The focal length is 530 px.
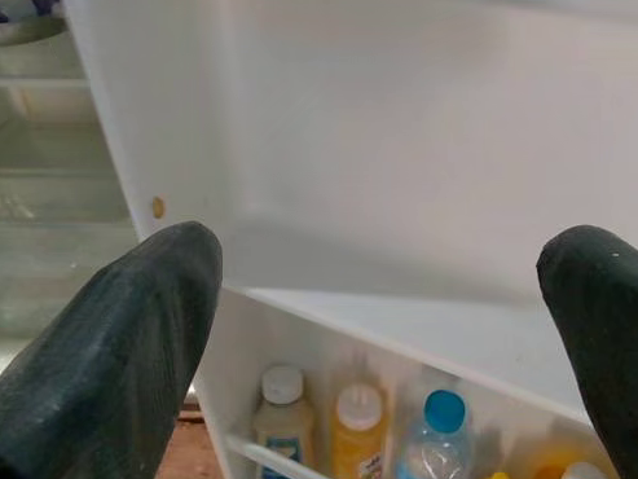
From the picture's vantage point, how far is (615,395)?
77 mm

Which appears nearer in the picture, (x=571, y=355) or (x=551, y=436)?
(x=571, y=355)

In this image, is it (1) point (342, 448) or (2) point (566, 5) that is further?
(1) point (342, 448)

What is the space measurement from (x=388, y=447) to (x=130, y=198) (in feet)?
1.04

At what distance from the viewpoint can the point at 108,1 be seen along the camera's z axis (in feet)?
0.78

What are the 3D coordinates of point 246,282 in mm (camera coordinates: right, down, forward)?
(-48, 28, 352)

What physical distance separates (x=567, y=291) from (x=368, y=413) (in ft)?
1.29

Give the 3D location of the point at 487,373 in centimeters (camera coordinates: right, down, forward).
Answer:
(9.6, 7.6, 30.0)

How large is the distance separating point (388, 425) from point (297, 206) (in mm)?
236

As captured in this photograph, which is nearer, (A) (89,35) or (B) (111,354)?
(B) (111,354)

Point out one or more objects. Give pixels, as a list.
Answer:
- water bottle (430,449)

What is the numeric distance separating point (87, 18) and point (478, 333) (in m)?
0.27

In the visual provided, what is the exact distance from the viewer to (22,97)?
2.620ft

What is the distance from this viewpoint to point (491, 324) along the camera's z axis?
0.32 meters

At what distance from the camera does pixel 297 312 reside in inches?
13.34

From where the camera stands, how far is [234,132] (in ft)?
1.11

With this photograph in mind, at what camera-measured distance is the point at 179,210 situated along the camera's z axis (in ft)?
1.14

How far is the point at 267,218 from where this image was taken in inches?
14.69
